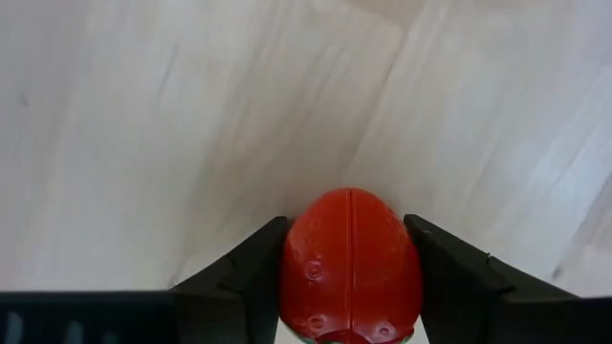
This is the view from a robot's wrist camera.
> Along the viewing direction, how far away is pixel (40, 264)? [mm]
That's 106 mm.
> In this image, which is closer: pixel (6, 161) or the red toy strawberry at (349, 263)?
Should be the red toy strawberry at (349, 263).
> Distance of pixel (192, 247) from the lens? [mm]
The depth is 110 mm.
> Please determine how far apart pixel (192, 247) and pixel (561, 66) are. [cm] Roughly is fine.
I'd say 15 cm.
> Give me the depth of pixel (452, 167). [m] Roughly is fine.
The camera is 0.11 m from pixel (452, 167).
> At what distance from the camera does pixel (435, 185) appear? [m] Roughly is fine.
Around 0.11 m.
